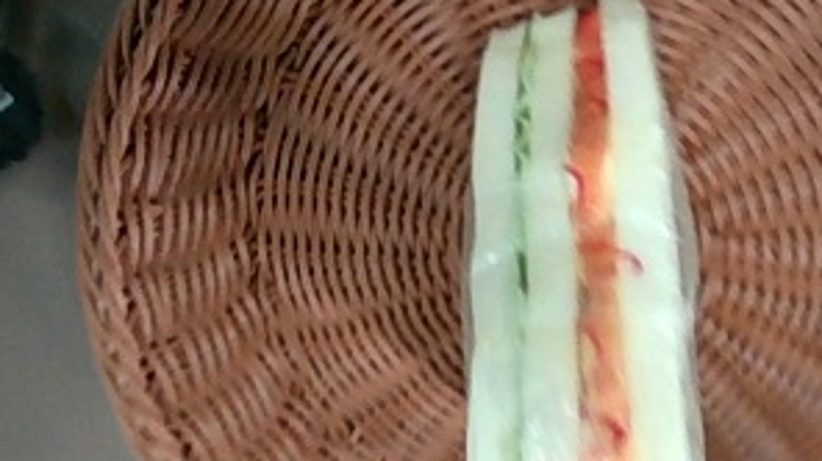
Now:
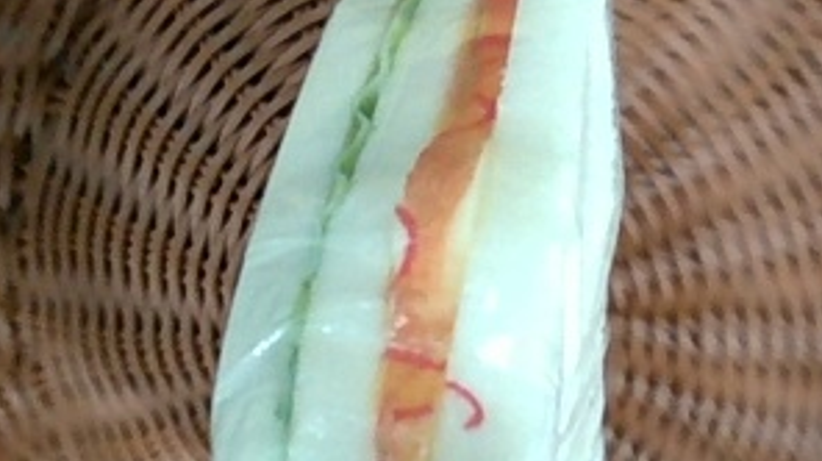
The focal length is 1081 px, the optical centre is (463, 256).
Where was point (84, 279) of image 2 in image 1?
[309, 215]
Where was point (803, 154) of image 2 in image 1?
out of view
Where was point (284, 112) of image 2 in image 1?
[464, 89]
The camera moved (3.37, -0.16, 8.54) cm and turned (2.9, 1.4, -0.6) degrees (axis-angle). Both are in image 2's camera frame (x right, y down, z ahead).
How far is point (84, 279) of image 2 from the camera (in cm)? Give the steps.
Match in image 1: (309, 215)
Lens distortion: small
Corrected for the turn = (309, 215) rotated by (-2.9, -1.4, 0.6) degrees = (282, 268)
Shift in x = 282 - 84 = 198 px
Pixels from centre = 282 - 463 = -181 px
Depth = (focal length · move right - pixels from centre · move ahead) / shift = (1081 · 3.37 - (-181) · 8.54) / 198 = (3642.97 - (-1545.74)) / 198 = 5188.71 / 198 = 26.2 cm
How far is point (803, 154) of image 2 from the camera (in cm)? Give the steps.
Match in image 1: out of view, so can't triangulate
Depth ≈ 23.1 cm
